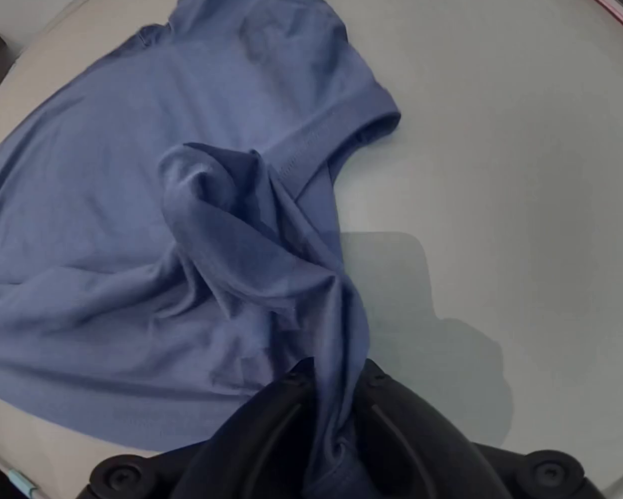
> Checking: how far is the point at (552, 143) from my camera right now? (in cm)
The depth is 13.0 cm.
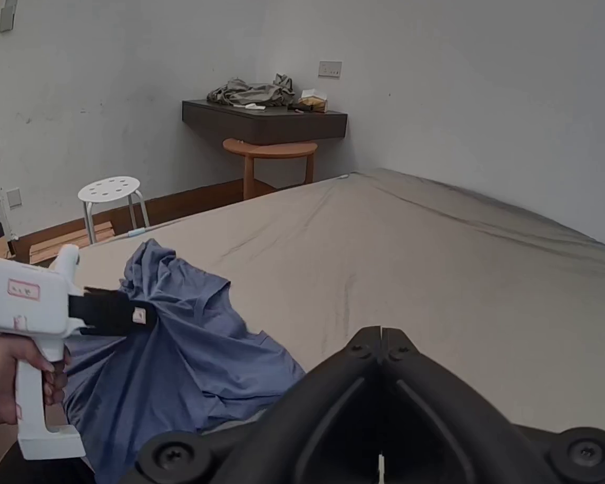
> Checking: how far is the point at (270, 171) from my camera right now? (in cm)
The depth is 226.7 cm.
